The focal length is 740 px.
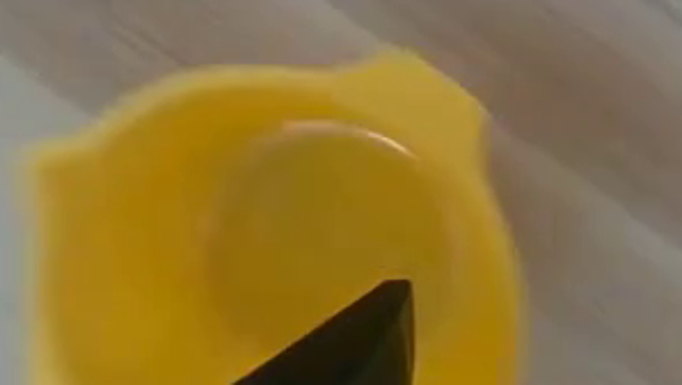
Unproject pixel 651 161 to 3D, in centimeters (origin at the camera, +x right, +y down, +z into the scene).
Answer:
(5.5, -0.5, 12.3)

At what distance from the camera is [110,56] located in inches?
5.66

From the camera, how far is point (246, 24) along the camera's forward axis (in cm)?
13.7

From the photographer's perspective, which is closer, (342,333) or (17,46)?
(342,333)

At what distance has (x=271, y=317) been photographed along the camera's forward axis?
5.74 inches

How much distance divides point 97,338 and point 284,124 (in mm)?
47

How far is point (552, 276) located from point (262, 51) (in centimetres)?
6.6

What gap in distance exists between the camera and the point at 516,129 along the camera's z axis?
0.421 feet

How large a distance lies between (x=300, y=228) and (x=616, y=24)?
0.068 metres

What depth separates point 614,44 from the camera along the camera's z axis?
4.76 inches

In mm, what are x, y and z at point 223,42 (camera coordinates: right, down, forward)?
(-20, -27, 138)

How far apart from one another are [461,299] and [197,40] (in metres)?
0.067

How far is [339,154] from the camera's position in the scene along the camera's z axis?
0.137 m

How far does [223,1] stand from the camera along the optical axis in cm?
13.7

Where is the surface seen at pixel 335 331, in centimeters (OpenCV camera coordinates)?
(0.0, 1.6, 8.9)

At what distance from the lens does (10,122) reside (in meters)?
0.151

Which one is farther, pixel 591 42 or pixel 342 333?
pixel 591 42

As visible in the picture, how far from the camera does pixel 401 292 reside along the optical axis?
0.102 m

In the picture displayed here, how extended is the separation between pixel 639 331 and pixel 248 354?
2.92 inches

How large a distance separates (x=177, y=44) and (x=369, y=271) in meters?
0.054

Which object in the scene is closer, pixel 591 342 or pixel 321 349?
pixel 321 349
